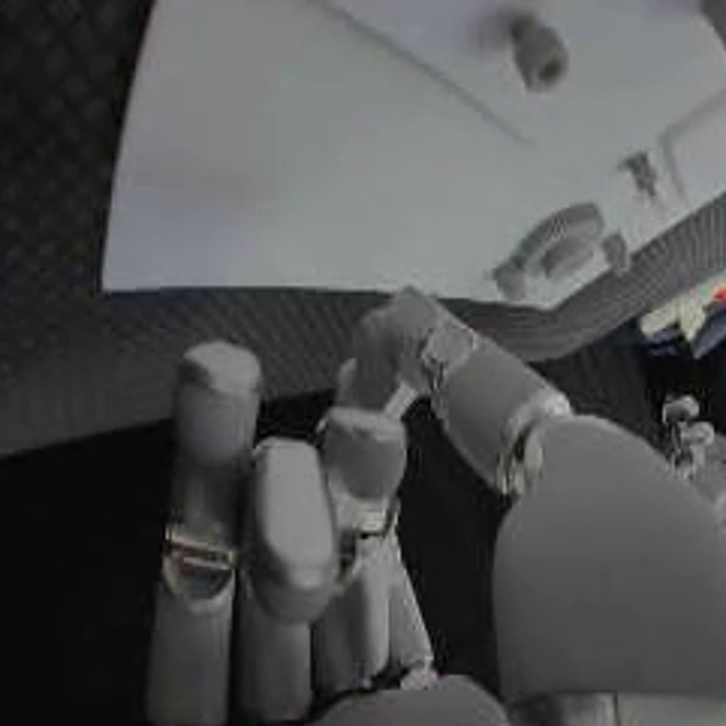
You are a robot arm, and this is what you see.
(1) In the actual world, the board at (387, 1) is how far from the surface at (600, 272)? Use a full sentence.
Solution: As the crow flies, the board at (387, 1) to the surface at (600, 272) is 13.9 inches.
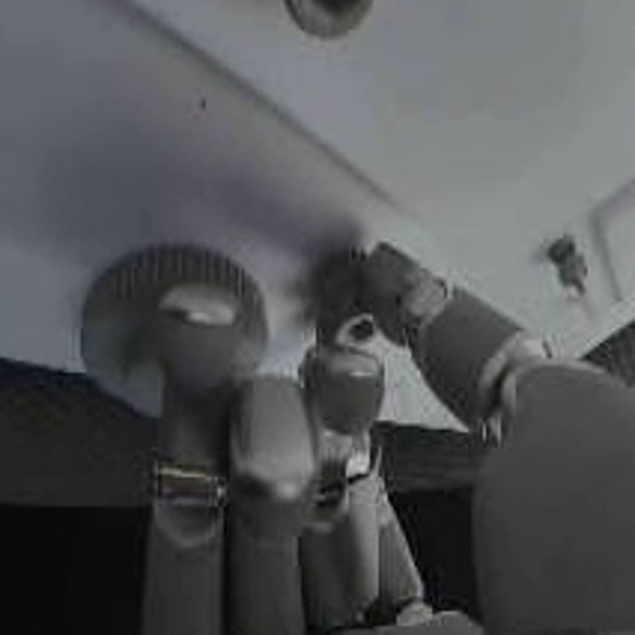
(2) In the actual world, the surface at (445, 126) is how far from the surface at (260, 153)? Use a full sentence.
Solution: As the crow flies, the surface at (445, 126) to the surface at (260, 153) is 1.8 inches.
